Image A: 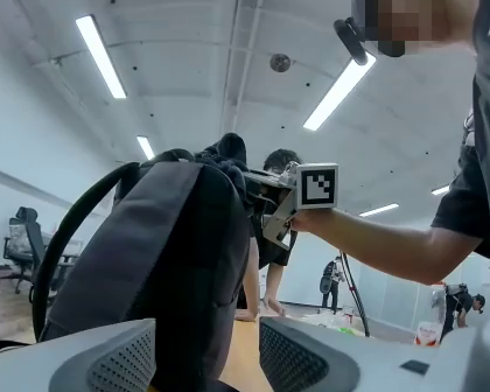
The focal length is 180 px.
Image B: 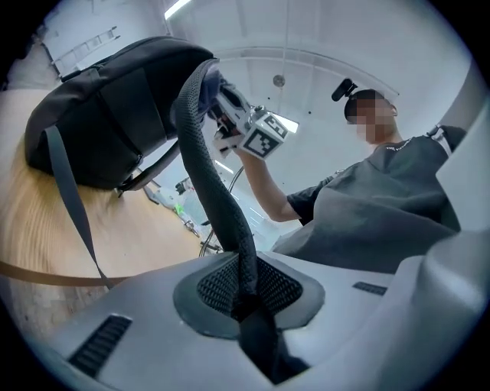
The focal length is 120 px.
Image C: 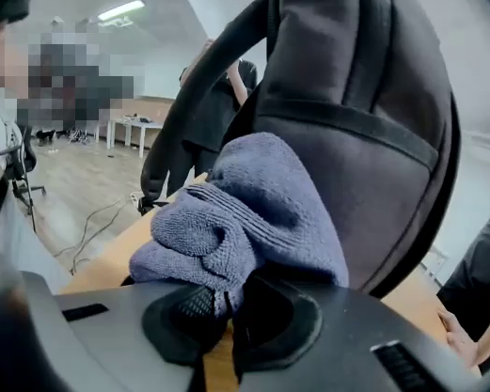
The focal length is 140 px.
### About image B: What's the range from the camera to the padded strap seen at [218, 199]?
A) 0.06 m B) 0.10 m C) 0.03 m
B)

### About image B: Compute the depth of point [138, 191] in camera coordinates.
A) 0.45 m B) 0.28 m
A)

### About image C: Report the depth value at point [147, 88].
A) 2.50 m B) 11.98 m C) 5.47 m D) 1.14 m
A)

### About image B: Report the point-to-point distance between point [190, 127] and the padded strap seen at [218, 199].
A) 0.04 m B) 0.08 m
B)

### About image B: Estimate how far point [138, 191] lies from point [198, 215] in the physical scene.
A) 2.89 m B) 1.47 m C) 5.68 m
C)

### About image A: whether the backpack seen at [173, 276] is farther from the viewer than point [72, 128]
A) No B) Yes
A)

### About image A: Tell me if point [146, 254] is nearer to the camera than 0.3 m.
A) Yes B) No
A)

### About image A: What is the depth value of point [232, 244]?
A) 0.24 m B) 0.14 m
A)

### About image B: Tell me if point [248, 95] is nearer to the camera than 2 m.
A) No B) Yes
A)

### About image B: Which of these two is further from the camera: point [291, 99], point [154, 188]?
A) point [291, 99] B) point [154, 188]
A)

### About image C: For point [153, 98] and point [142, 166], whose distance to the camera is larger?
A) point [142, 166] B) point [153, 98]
B)

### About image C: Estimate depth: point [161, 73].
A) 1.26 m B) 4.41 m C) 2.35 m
C)

